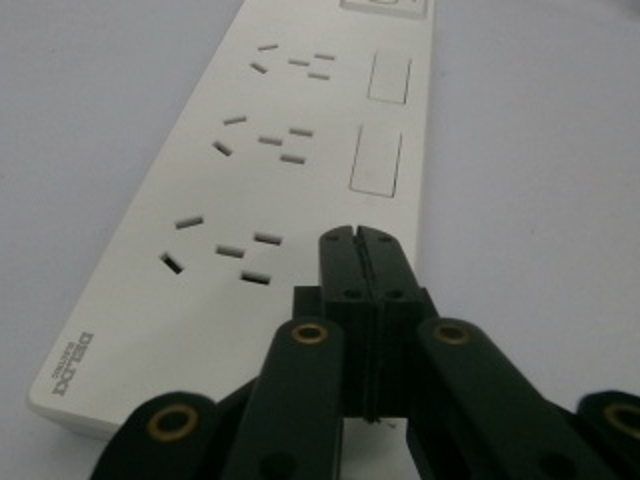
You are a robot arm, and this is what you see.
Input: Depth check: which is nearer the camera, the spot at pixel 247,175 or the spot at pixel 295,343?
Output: The spot at pixel 295,343.
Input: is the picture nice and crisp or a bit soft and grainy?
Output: a bit soft and grainy
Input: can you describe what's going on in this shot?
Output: a white power strip with several sets of socket slots lies on a plain, pale surface. a black two-fingered gripper with brass-coloured rings at its joints reaches in from the bottom, with its jaws closed over the strip.
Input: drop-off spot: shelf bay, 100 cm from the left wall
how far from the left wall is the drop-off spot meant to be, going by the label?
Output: the label says it's 100 cm from the left wall.
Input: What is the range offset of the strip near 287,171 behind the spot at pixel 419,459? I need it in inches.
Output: About 2.5in.
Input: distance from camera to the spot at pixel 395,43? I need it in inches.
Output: About 7.1in.
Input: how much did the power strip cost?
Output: can't tell from the photo
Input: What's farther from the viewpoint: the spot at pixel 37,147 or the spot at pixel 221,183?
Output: The spot at pixel 37,147.
